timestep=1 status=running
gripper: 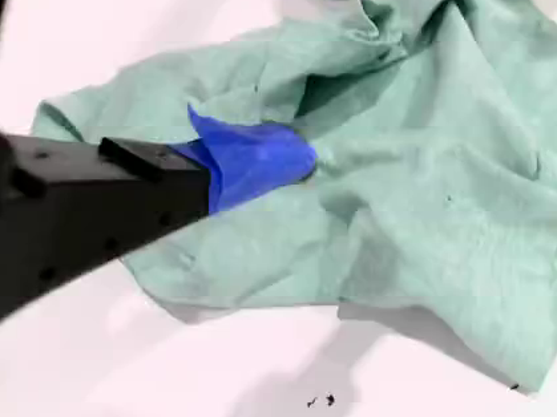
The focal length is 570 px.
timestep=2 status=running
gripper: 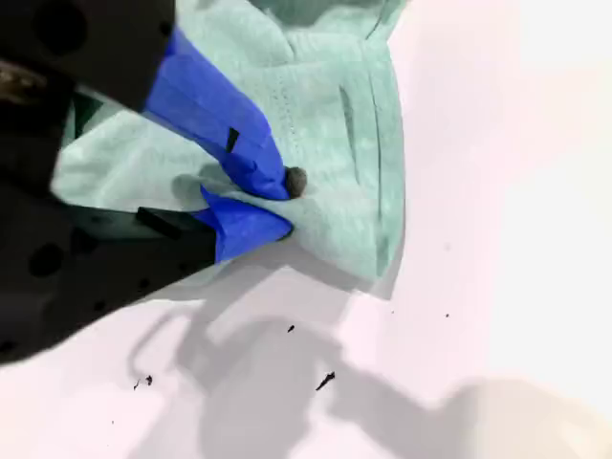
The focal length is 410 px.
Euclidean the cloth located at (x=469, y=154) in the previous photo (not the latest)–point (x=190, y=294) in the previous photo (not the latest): 12.1 cm
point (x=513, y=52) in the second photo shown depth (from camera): 13.8 cm
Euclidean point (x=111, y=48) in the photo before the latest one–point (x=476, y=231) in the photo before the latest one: 22.7 cm
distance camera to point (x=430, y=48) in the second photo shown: 15.0 cm
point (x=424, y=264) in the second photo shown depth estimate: 13.8 cm
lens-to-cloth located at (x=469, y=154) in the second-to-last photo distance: 19.5 cm
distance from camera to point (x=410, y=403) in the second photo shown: 13.3 cm
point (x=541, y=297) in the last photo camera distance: 12.2 cm
